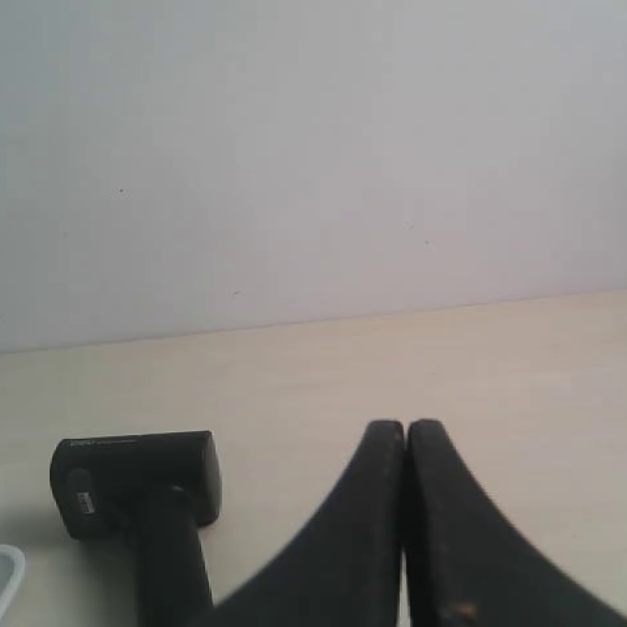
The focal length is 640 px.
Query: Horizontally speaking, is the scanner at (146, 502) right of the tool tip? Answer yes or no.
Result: No.
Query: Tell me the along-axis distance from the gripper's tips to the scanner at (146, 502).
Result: 187 mm.
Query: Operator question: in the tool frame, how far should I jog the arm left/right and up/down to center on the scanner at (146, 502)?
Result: 136 mm left / 156 mm down.
